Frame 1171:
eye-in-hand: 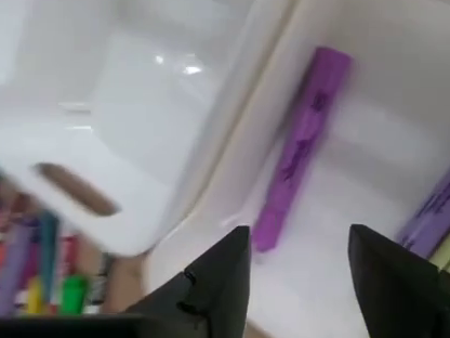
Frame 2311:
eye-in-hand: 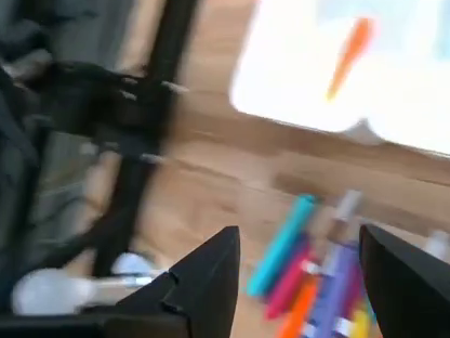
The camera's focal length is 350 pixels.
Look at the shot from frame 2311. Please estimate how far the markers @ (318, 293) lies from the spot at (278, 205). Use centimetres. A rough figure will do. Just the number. 10
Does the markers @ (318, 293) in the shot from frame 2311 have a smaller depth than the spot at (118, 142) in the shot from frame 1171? no
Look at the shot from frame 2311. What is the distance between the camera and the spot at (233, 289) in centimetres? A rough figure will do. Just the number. 9
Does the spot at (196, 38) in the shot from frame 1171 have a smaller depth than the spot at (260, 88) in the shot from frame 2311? yes
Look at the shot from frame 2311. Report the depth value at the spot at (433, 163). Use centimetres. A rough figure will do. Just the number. 27
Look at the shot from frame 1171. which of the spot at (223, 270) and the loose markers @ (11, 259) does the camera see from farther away loose markers @ (11, 259)
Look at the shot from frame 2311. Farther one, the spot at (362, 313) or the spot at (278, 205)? spot at (278, 205)
